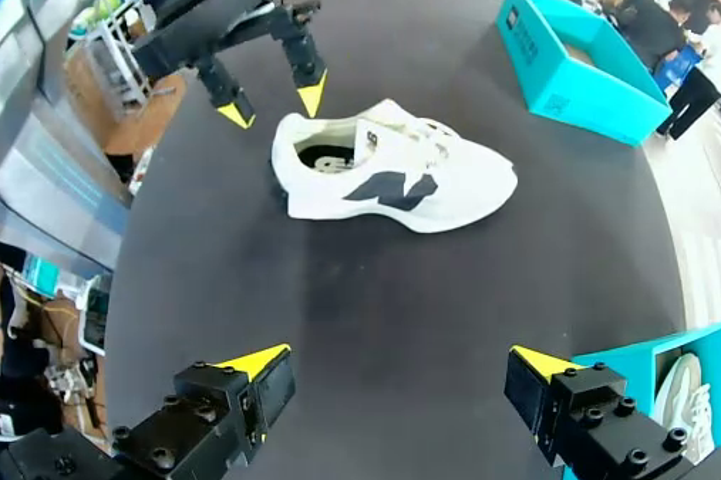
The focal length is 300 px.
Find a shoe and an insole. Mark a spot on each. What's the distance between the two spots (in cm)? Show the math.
Shoe: at (396, 164), depth ≈ 28.2 cm
Insole: at (322, 156), depth ≈ 33.2 cm
Difference in the image plane ≈ 9.1 cm
Depth difference = 33.2 - 28.2 = 5.0 cm
Total distance = √(difference in the image plane² + depth difference²) = √(9.1² + 5.0²) = 10.4 cm
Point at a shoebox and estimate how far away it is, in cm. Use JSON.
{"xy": [582, 77], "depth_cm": 36.4}
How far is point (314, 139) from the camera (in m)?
0.313
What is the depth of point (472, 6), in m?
0.616
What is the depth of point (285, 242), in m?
0.337
